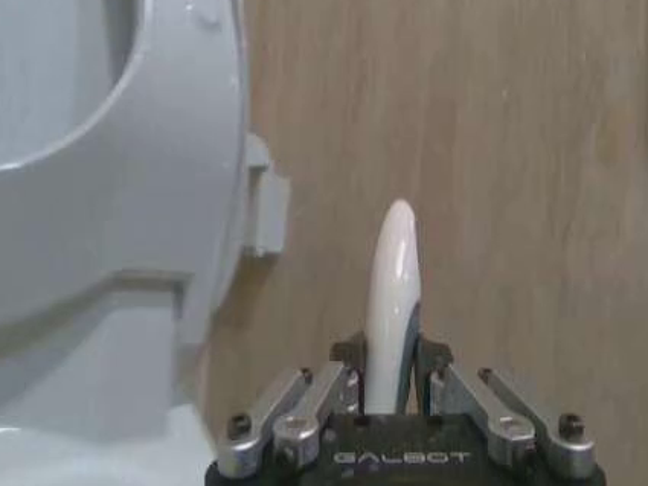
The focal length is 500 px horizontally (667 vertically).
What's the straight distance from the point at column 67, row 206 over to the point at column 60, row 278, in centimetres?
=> 3.2 cm
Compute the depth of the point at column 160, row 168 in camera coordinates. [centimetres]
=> 34.1 cm
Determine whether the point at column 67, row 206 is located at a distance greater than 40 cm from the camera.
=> no
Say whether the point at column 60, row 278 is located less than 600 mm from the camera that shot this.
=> yes
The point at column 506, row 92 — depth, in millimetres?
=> 570 mm
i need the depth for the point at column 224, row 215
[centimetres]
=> 38.4 cm
